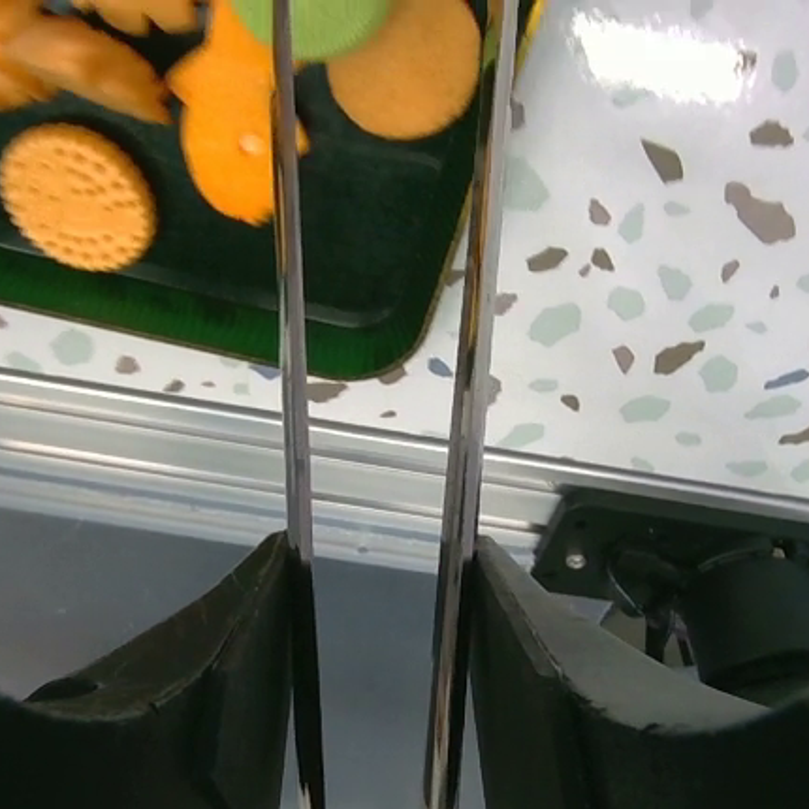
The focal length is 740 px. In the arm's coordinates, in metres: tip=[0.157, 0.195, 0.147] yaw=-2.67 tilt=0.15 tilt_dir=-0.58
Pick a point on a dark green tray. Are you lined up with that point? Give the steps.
Dark green tray: at (384, 202)
Going straight down, the gripper lands at: (416, 245)
Gap right in the picture ~ -0.011 m
Gap up in the picture ~ 0.014 m
Picture right, in the arm's axes = (cos(yaw), sin(yaw)) = (cos(-2.67), sin(-2.67)) = (-0.891, -0.454)
Picture up, in the arm's axes = (-sin(yaw), cos(yaw)) = (0.454, -0.891)
Move = gap right * picture right + gap up * picture up = -0.011 * (-0.891, -0.454) + 0.014 * (0.454, -0.891) = (0.016, -0.007) m
Target = tip + move = (0.157, 0.195) + (0.016, -0.007) = (0.173, 0.188) m
Length of the move = sqrt(0.016**2 + (-0.007)**2) = 0.017 m
Lined up (within 0.02 m)? 0.017 < 0.02, so yes
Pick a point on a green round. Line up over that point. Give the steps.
Green round: at (330, 29)
Going straight down, the gripper lands at: (416, 245)
Gap right in the picture ~ -0.024 m
Gap up in the picture ~ 0.068 m
Picture right, in the arm's axes = (cos(yaw), sin(yaw)) = (cos(-2.67), sin(-2.67)) = (-0.891, -0.454)
Picture up, in the arm's axes = (-sin(yaw), cos(yaw)) = (0.454, -0.891)
Move = gap right * picture right + gap up * picture up = -0.024 * (-0.891, -0.454) + 0.068 * (0.454, -0.891) = (0.052, -0.050) m
Target = tip + move = (0.157, 0.195) + (0.052, -0.050) = (0.209, 0.145) m
Length of the move = sqrt(0.052**2 + (-0.050)**2) = 0.072 m
Lined up already (within 0.02 m)? 0.072 >= 0.02, so no
